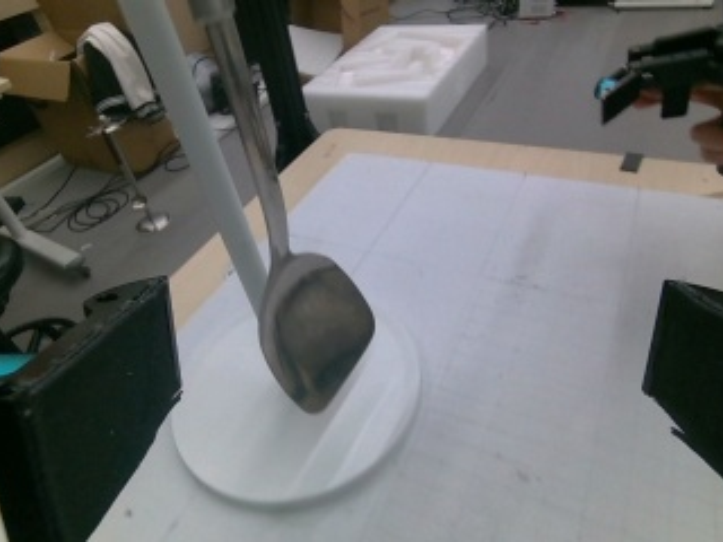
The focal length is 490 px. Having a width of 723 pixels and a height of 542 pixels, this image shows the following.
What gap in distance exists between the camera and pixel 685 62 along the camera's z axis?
34.2 centimetres

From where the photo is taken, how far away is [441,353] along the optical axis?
42.5 cm

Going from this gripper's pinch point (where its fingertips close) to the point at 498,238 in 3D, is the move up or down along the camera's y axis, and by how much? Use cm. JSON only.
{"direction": "up", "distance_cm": 4.3}

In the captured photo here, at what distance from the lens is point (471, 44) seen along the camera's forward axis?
2.337 meters

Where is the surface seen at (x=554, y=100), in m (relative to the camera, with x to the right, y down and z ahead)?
(0.871, -0.769, 2.203)

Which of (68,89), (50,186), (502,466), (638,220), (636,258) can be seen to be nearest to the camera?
(502,466)

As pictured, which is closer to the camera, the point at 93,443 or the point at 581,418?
the point at 93,443

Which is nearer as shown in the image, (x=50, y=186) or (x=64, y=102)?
(x=64, y=102)

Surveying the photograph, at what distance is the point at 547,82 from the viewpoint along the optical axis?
236.7 cm

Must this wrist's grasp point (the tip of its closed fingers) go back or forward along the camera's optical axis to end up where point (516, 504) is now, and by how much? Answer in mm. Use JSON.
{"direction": "forward", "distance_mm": 209}

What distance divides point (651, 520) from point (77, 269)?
5.726 ft

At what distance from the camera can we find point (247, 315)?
49.2 centimetres

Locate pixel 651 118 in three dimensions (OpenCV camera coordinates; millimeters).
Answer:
(1170, -615, 1963)

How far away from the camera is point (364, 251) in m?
0.544

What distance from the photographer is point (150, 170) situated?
217.7cm

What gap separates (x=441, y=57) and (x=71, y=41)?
1637mm

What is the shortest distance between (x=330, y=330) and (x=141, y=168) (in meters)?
2.120

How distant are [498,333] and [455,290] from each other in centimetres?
6.6

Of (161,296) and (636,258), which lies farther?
(636,258)

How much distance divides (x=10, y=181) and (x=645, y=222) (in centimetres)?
261.2

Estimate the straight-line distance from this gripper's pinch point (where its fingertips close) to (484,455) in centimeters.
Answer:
28.0

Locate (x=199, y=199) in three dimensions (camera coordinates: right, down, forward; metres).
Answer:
(-0.636, -0.280, 1.929)

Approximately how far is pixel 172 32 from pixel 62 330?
4.354ft

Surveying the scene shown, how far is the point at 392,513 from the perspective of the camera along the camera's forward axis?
32.9 cm

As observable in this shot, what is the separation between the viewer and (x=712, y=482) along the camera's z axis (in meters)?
0.317

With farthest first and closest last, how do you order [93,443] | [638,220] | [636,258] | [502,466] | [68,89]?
[68,89] → [638,220] → [636,258] → [502,466] → [93,443]

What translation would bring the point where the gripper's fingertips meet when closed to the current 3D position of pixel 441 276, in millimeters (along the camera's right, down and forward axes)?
(71, -2, 383)
